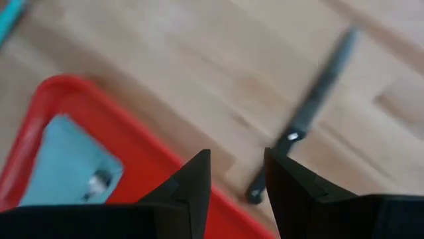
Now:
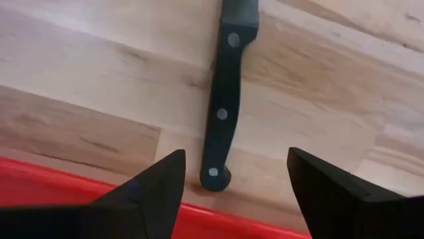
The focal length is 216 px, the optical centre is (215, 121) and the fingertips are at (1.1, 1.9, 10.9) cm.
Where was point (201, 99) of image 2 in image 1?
[263, 152]
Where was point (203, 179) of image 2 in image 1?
[248, 194]
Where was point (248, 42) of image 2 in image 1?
[299, 139]
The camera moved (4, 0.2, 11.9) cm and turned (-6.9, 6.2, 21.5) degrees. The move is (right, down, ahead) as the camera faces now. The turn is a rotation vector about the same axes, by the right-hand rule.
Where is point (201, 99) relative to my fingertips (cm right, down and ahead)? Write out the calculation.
Match in image 1: (263, 152)
Lens distortion: small
Without the rotation = (263, 152) rotated by (6.9, -6.2, -21.5) degrees = (242, 111)
Shift in x = 242 - 201 = 41 px
Pixels from centre = 242 - 215 = 27 px
Depth = (focal length * move right - pixels from centre * move ahead) / shift = (216 * 4 - 27 * 11.9) / 41 = (864 - 321.3) / 41 = 542.7 / 41 = 13.2 cm
Right of the camera = (x - centre x) * depth / focal length = (201 - 215) * 13.2 / 216 = -0.9 cm
Down from the camera = (y - centre y) * depth / focal length = (99 - 121) * 13.2 / 216 = -1.3 cm
Offset = (right, down, depth) - fingertips = (-0.9, -1.3, 13.2) - (1.1, 1.9, 10.9) = (-2.0, -3.2, 2.3) cm
Would the fingertips close on that exact spot? no
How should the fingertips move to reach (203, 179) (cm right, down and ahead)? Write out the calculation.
Match in image 1: (248, 194)
Lens distortion: small
Without the rotation = (248, 194) rotated by (6.9, -6.2, -21.5) degrees = (243, 154)
Shift in x = 243 - 203 = 40 px
Pixels from centre = 243 - 215 = 28 px
Depth = (focal length * move right - pixels from centre * move ahead) / shift = (216 * 4 - 28 * 11.9) / 40 = (864 - 333.2) / 40 = 530.8 / 40 = 13.3 cm
Right of the camera = (x - centre x) * depth / focal length = (203 - 215) * 13.3 / 216 = -0.7 cm
Down from the camera = (y - centre y) * depth / focal length = (179 - 121) * 13.3 / 216 = 3.6 cm
Offset = (right, down, depth) - fingertips = (-0.7, 3.6, 13.3) - (1.1, 1.9, 10.9) = (-1.8, 1.7, 2.4) cm
Would the fingertips close on that exact spot? no
